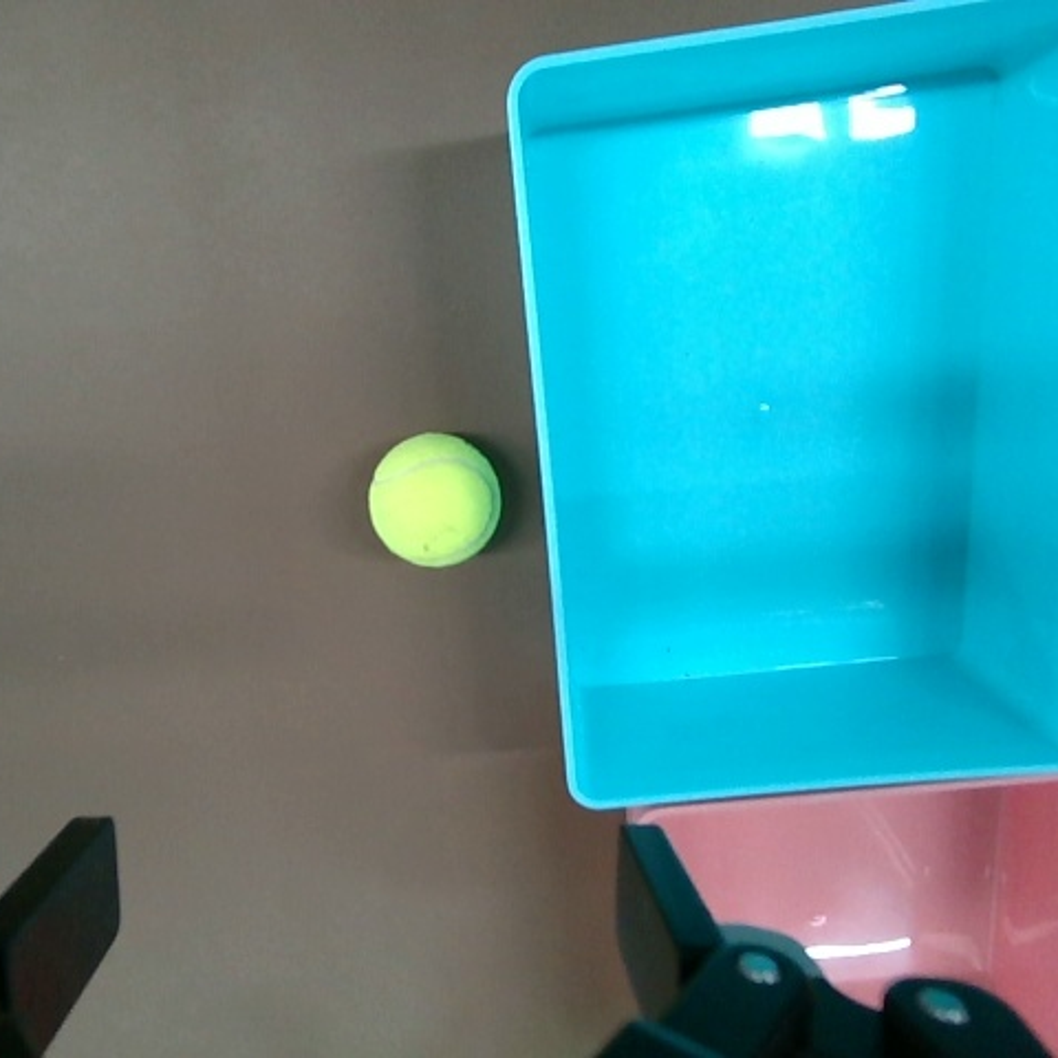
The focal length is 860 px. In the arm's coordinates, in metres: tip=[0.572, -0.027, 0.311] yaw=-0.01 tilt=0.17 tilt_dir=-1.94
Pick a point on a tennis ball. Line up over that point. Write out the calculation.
Tennis ball: pixel (433, 497)
Spot straight below the gripper: (435, 506)
Gap right in the image ≈ -0.002 m
Gap up in the image ≈ 0.004 m
Image right, in the arm's axes = (cos(yaw), sin(yaw)) = (cos(-0.01), sin(-0.01)) = (1.000, -0.010)
Image up, in the arm's axes = (-sin(yaw), cos(yaw)) = (0.010, 1.000)
Move = gap right · image right + gap up · image up = -0.002 · (1.000, -0.010) + 0.004 · (0.010, 1.000) = (-0.002, 0.004) m
New position = tip + move = (0.572, -0.027) + (-0.002, 0.004) = (0.570, -0.023) m
Distance to move = √((-0.002)² + 0.004²) = 0.004 m
Lined up before the move (within 0.02 m)? 0.004 < 0.02, so yes
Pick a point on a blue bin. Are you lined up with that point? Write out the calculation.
Blue bin: pixel (829, 243)
Spot straight below the gripper: (435, 506)
Gap right in the image ≈ 0.194 m
Gap up in the image ≈ 0.122 m
Image right, in the arm's axes = (cos(yaw), sin(yaw)) = (cos(-0.01), sin(-0.01)) = (1.000, -0.010)
Image up, in the arm's axes = (-sin(yaw), cos(yaw)) = (0.010, 1.000)
Move = gap right · image right + gap up · image up = 0.194 · (1.000, -0.010) + 0.122 · (0.010, 1.000) = (0.195, 0.120) m
New position = tip + move = (0.572, -0.027) + (0.195, 0.120) = (0.767, 0.093) m
Distance to move = √(0.195² + 0.120²) = 0.229 m
Lined up (within 0.02 m)? 0.229 ≥ 0.02, so no
